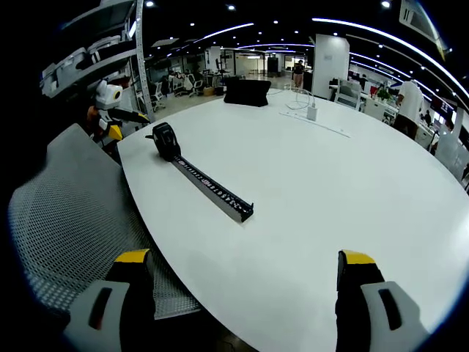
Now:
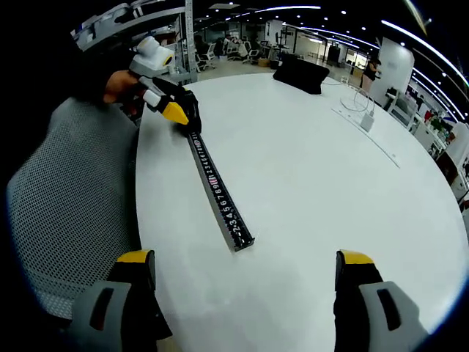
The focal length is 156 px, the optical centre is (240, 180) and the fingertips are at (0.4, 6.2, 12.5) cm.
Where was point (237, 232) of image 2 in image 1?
[238, 207]
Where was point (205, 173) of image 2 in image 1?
[197, 179]
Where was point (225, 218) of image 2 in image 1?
[225, 201]
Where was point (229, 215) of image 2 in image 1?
[227, 198]
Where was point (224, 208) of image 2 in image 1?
[222, 196]
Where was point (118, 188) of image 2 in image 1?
[119, 207]
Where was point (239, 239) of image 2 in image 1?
[241, 211]
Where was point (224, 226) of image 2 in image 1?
[226, 209]
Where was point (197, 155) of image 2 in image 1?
[185, 169]
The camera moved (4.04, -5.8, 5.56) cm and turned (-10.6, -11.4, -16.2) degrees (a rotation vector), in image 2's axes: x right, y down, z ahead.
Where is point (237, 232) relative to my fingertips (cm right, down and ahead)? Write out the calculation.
Same point in image 1: (238, 207)
Lens distortion: small
With the camera's turn undone = (238, 207) rotated by (10.6, 11.4, 16.2) degrees = (265, 181)
Disparity in y = 181 − 232 = -51 px
Pixels from centre = 181 − 180 = 1 px
Depth = (focal length × move down − pixels from centre × move ahead) ÷ disparity = (156 × (-5.8) − 1 × 5.56) ÷ (-51) = (-904.8 − 5.56) ÷ (-51) = -910.36 ÷ (-51) = 17.9 cm
Right of the camera ≈ -0.4 cm
Down from the camera ≈ 6.3 cm
From the fingertips = (right, down, depth) − fingertips = (-0.4, 6.3, 17.9) − (0.4, 6.2, 12.5) = (-0.8, 0.1, 5.4) cm
Would the fingertips close on that exact spot? no
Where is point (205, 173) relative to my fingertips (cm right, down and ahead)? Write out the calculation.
Same point in image 1: (197, 179)
Lens distortion: small
With the camera's turn undone = (197, 179) rotated by (10.6, 11.4, 16.2) degrees = (234, 143)
Disparity in y = 143 − 173 = -30 px
Pixels from centre = 143 − 180 = -37 px
Depth = (focal length × move down − pixels from centre × move ahead) ÷ disparity = (156 × (-5.8) − (-37) × 5.56) ÷ (-30) = (-904.8 − (-205.72)) ÷ (-30) = -699.08 ÷ (-30) = 23.3 cm
Right of the camera = (x − centre x) × depth ÷ focal length = (205 − 240) × 23.3 ÷ 156 = -5.2 cm
Down from the camera = (y − centre y) × depth ÷ focal length = (173 − 180) × 23.3 ÷ 156 = -1.0 cm
From the fingertips = (right, down, depth) − fingertips = (-5.2, -1.0, 23.3) − (0.4, 6.2, 12.5) = (-5.6, -7.2, 10.8) cm
Would the fingertips close on that exact spot? no
